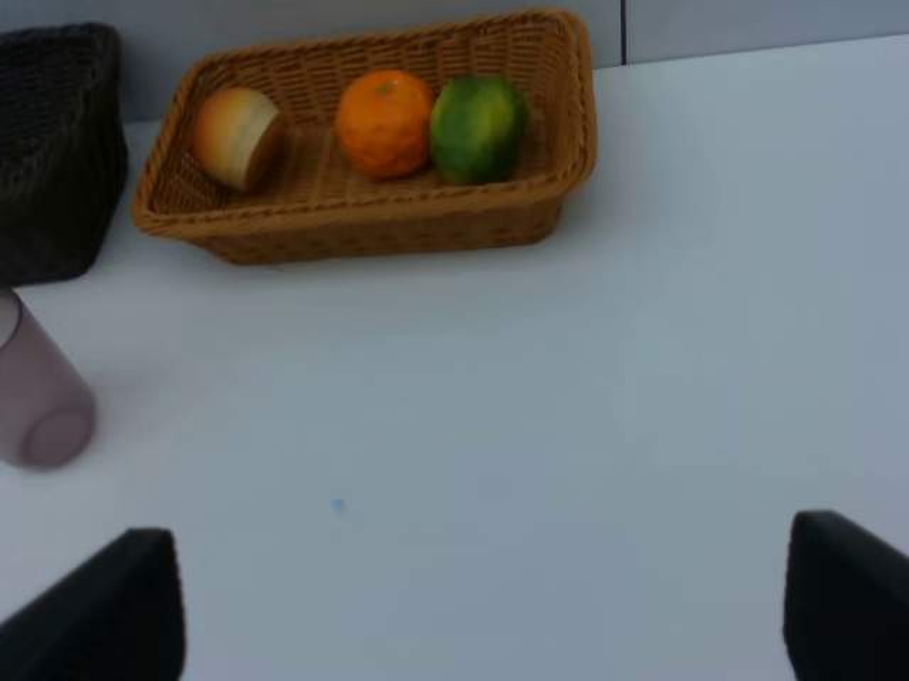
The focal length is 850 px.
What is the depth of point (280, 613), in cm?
43.3
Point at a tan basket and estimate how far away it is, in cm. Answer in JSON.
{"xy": [369, 227], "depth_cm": 54.7}
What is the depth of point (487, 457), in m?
0.471
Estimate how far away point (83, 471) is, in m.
0.507
